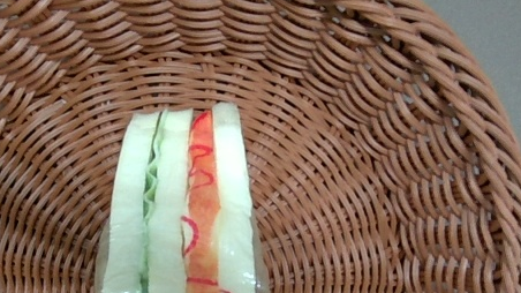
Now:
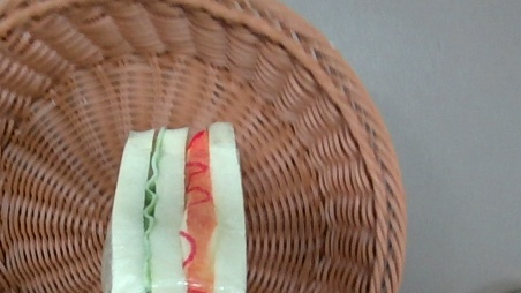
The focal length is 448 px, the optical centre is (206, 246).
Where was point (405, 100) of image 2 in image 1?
hidden
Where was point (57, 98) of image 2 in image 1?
[69, 97]
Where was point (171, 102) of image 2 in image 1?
hidden
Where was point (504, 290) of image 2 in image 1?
out of view
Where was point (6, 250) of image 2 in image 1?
out of view
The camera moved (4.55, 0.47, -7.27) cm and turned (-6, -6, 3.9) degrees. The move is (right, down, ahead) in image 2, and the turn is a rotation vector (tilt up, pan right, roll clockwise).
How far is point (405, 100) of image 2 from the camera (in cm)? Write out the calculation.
Match in image 1: hidden, so can't triangulate
Depth by eye ≈ 27.3 cm
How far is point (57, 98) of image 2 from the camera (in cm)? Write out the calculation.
Match in image 1: (69, 97)
Lens distortion: small
Corrected for the turn = (69, 97) rotated by (6, 6, -3.9) degrees = (103, 56)
Disparity in x = 103 - 57 = 46 px
Pixels from centre = 103 - 206 = -103 px
Depth = (focal length × move right - pixels from centre × move ahead) / disparity = (448 × 4.55 - (-103) × (-7.27)) / 46 = (2038.4 - 748.81) / 46 = 1289.59 / 46 = 28.0 cm
